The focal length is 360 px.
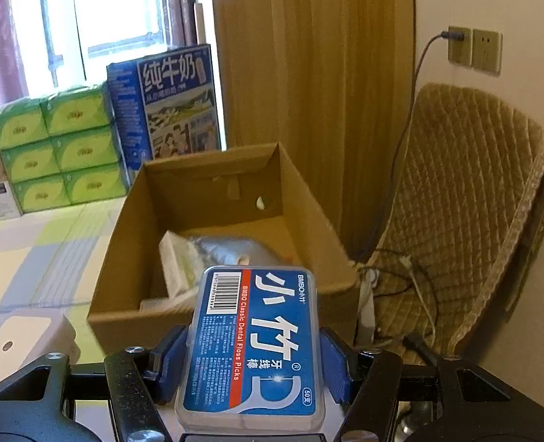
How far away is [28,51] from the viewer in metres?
1.271

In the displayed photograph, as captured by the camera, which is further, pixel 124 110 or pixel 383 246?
pixel 383 246

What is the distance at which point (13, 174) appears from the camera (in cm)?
63.3

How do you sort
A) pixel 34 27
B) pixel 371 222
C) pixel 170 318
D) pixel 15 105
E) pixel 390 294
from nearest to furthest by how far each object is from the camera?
pixel 170 318 → pixel 15 105 → pixel 390 294 → pixel 371 222 → pixel 34 27

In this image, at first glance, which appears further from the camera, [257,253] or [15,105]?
[15,105]

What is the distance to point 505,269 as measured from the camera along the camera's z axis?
1.821 feet

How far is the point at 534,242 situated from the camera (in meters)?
0.539

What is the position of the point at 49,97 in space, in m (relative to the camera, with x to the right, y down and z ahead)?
(-0.418, -0.245, 0.576)

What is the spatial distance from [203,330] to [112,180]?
64.9cm

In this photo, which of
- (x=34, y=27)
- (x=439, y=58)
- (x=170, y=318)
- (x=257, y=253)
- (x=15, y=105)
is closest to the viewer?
(x=170, y=318)

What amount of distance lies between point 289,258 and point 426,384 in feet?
1.416

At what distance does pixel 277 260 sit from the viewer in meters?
0.438

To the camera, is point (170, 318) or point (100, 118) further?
point (100, 118)

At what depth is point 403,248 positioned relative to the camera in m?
0.888

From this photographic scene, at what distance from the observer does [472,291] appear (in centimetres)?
62.6

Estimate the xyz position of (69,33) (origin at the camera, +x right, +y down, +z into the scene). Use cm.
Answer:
(-96.1, -93.7, 140.9)

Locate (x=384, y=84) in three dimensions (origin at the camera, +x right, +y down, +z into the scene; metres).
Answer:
(0.289, -0.350, 0.859)

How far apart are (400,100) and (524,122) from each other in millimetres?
434

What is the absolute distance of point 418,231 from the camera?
0.829m

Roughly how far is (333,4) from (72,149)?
65.3cm

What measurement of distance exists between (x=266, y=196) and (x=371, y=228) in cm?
58.5

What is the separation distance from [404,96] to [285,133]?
34.3 centimetres

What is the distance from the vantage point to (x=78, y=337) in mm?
392
